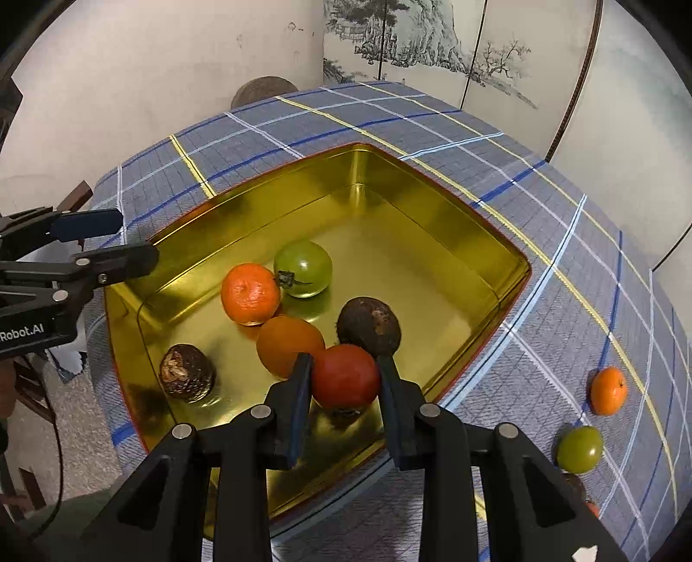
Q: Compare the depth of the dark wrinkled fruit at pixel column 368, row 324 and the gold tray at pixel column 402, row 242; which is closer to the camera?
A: The dark wrinkled fruit.
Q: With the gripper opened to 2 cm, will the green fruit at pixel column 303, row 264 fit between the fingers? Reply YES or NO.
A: NO
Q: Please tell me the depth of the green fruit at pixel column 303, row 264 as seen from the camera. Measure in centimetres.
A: Roughly 15.2 cm.
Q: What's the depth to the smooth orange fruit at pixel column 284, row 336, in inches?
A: 5.2 in or so.
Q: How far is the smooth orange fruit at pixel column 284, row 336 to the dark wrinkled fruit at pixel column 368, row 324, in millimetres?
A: That's roughly 44 mm.
